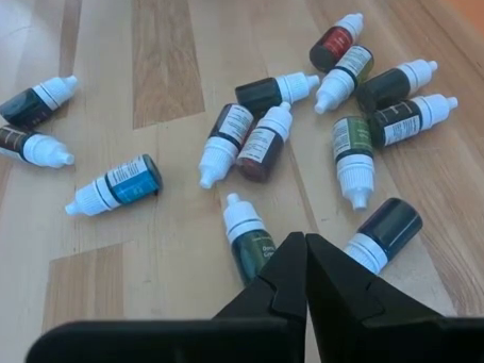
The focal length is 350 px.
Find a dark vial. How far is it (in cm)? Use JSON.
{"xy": [394, 223], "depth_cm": 14.5}
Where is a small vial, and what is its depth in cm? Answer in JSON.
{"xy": [132, 180], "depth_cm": 17.2}
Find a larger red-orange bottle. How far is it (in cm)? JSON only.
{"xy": [339, 36], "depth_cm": 20.8}
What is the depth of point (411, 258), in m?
0.153
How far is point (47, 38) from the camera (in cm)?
27.2
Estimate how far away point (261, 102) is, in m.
0.190
